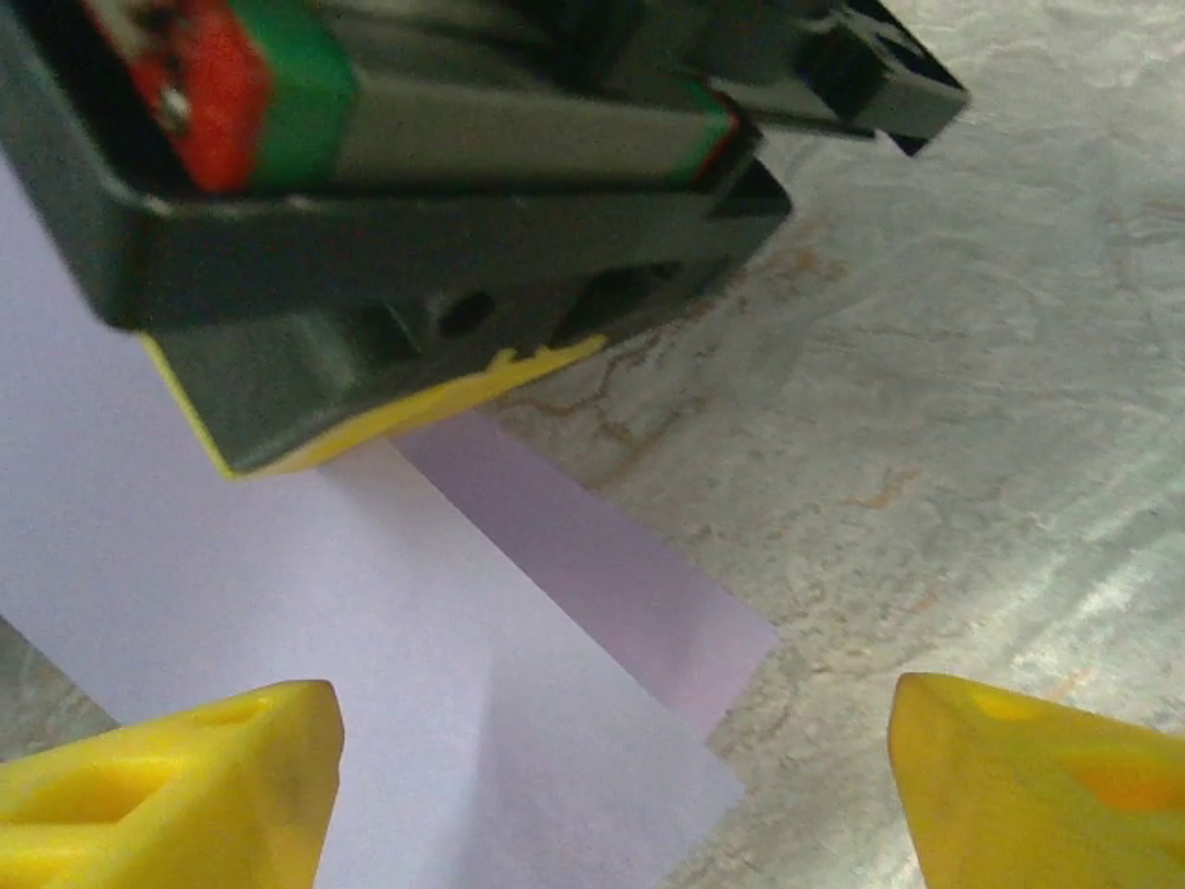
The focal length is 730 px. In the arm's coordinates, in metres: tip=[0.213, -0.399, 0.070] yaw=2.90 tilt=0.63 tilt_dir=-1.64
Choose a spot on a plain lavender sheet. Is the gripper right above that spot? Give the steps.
Plain lavender sheet: at (693, 643)
Spot straight below the gripper: (644, 669)
Error right in the picture ≈ 0.009 m
Error up in the picture ≈ 0.004 m
Picture right, in the arm's axes = (cos(yaw), sin(yaw)) = (cos(2.90), sin(2.90)) = (-0.971, 0.239)
Picture up, in the arm's axes = (-sin(yaw), cos(yaw)) = (-0.239, -0.971)
Move = error right · picture right + error up · picture up = 0.009 · (-0.971, 0.239) + 0.004 · (-0.239, -0.971) = (-0.010, -0.002) m
Goal = tip + move = (0.213, -0.399) + (-0.010, -0.002) = (0.203, -0.401) m
Distance to move = √((-0.010)² + (-0.002)²) = 0.010 m
Lined up (within 0.02 m)? 0.010 < 0.02, so yes
